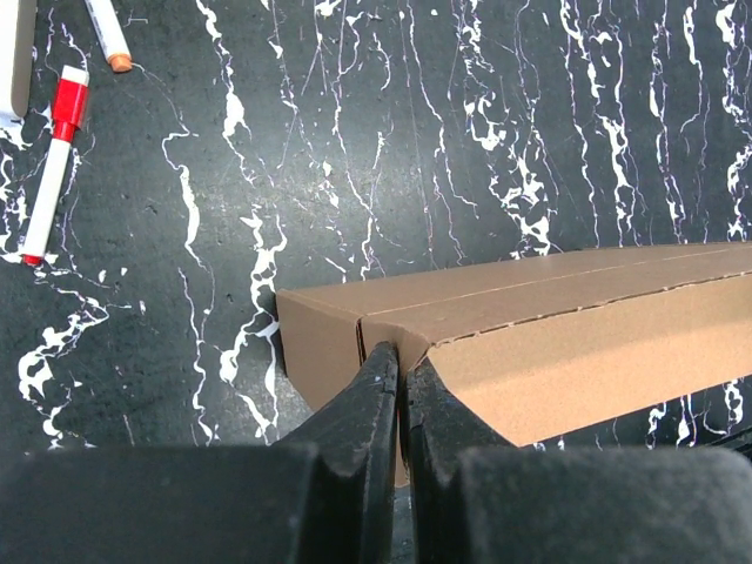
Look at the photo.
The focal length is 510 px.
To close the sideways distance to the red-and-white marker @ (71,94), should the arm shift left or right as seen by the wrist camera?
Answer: left
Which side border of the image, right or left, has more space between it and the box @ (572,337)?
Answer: left
